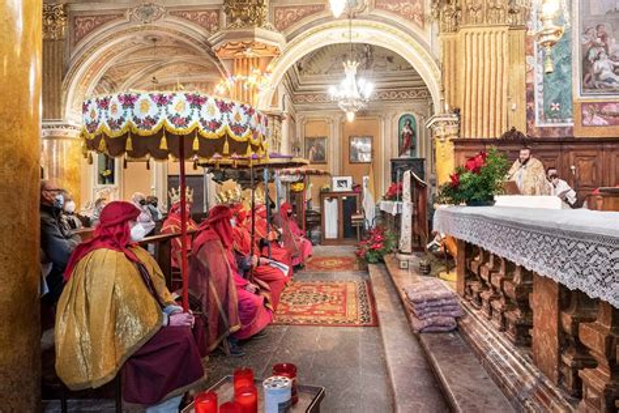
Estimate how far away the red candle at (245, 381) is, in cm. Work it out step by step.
Opposite edges: (235, 369), (235, 396)
Real span ≈ 13.2 cm
Span in the image = 396 − 369 = 27 px
Focal length ≈ 460 px
Depth = focal length × real span / span in the image = 460 × 13.2 / 27 = 224.9 cm
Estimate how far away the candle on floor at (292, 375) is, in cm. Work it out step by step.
Opposite edges: (273, 365), (297, 402)
Real span ≈ 22.6 cm
Span in the image = √((297 − 273)² + (402 − 365)²) = 44 px
Depth = focal length × real span / span in the image = 460 × 22.6 / 44 = 236.3 cm
